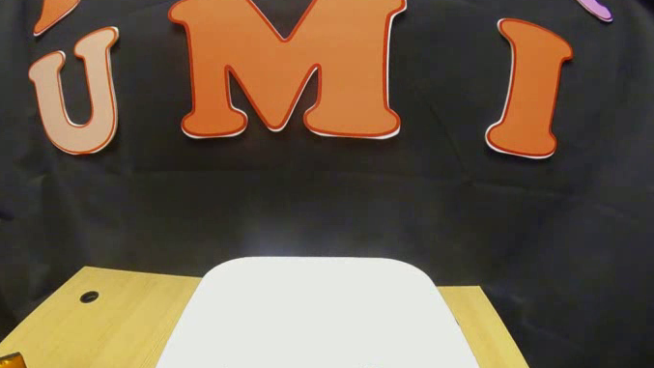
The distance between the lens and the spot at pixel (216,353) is 152 mm.
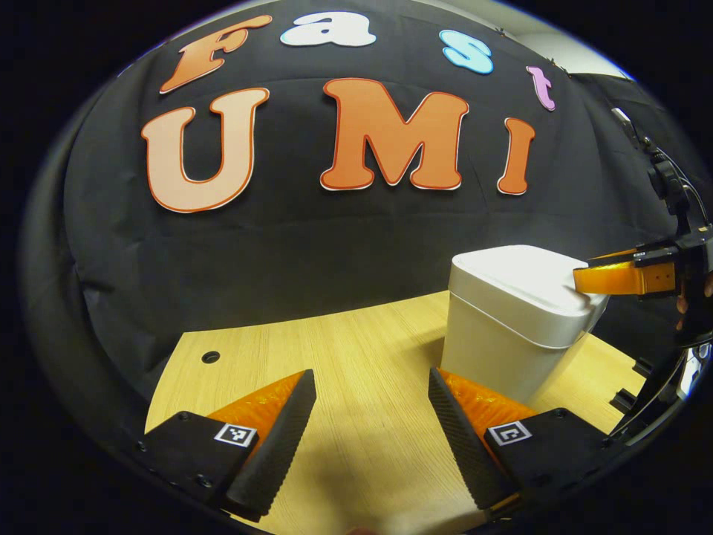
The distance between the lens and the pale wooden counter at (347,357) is 522 mm.
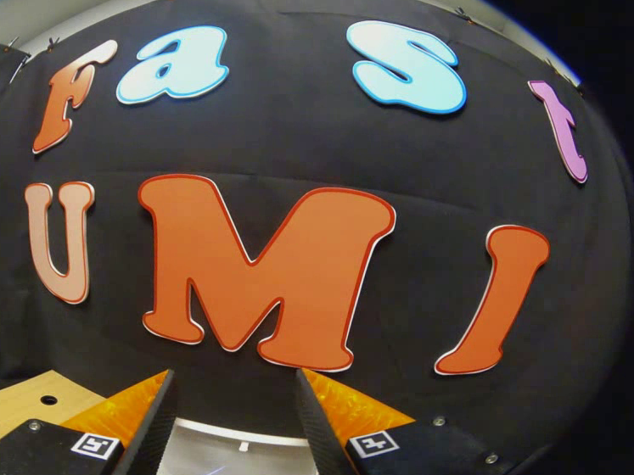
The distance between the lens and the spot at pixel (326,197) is 333 mm.
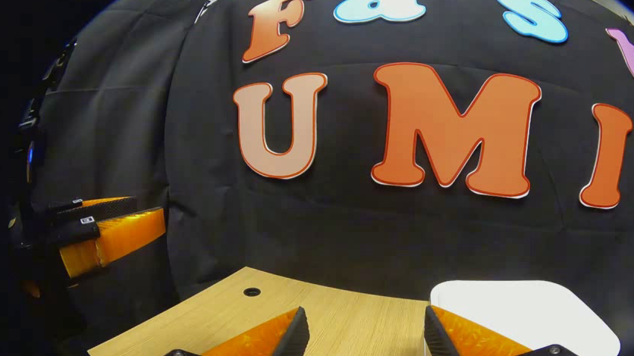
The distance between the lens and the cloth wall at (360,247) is 577 mm.
